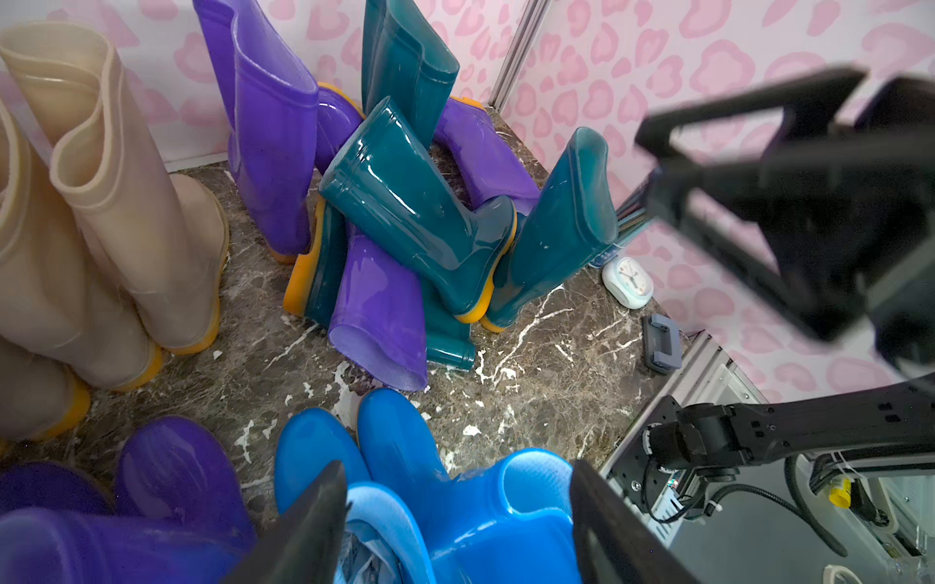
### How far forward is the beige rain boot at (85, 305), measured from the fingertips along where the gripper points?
16.0 centimeters.

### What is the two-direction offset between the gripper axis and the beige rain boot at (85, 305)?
28.9 centimeters to the left, 3.6 centimeters down.

